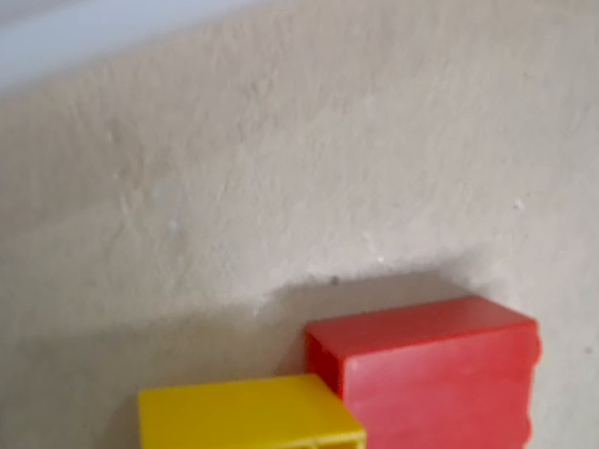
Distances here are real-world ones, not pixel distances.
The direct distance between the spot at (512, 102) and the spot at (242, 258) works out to 58 mm.
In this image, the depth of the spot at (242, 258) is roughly 88 mm.
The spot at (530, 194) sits 108 mm from the camera.
